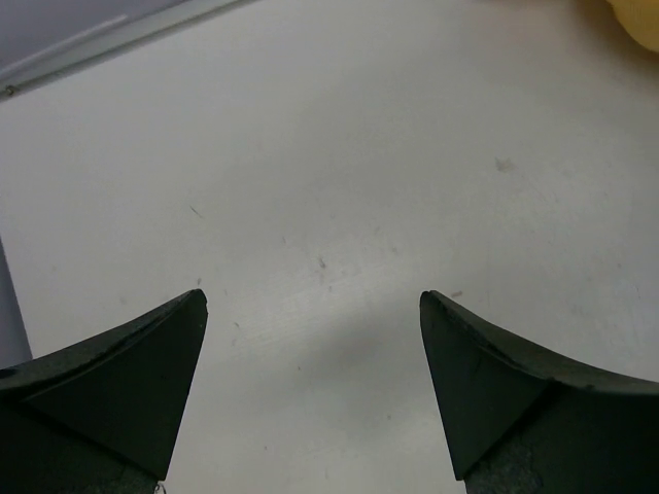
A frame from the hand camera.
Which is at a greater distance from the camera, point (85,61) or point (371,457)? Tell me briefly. That would be point (85,61).
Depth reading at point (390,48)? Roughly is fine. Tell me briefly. Roughly 393 mm.
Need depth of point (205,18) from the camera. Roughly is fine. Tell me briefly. That's 412 mm.
